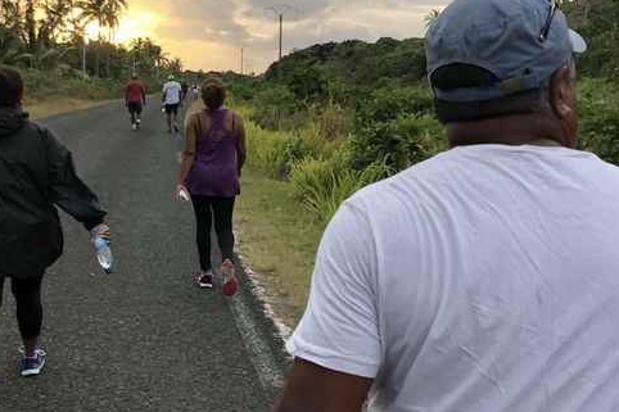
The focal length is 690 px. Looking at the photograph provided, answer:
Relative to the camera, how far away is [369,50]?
60720 mm

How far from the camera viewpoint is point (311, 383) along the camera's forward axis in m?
1.13

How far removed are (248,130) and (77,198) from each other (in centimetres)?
1194

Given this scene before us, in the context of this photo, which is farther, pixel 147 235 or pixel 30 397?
pixel 147 235

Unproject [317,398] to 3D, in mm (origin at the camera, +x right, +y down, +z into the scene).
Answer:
(13, 312, 1127)

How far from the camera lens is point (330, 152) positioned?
476 inches

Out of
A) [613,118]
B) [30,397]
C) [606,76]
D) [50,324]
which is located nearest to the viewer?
[30,397]

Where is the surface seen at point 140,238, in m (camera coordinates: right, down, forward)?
(-1.82, 0.35, 7.43)

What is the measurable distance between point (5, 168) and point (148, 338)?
5.23 ft

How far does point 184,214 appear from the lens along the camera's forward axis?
8762mm

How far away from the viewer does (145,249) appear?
6949 mm

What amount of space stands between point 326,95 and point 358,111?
468cm

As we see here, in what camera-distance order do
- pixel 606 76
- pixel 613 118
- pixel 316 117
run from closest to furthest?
pixel 613 118
pixel 316 117
pixel 606 76

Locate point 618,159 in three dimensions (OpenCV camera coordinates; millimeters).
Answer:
(3049, -457, 6946)

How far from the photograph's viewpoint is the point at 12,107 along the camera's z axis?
3.50 meters

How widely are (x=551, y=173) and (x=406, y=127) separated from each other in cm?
774

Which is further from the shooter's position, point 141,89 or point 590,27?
point 590,27

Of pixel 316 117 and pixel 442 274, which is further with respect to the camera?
pixel 316 117

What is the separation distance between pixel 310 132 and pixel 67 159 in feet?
32.1

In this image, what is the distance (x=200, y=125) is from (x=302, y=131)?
8.47m

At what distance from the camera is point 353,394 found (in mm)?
1130

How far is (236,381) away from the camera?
3.92 meters

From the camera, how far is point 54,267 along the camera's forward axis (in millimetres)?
6161
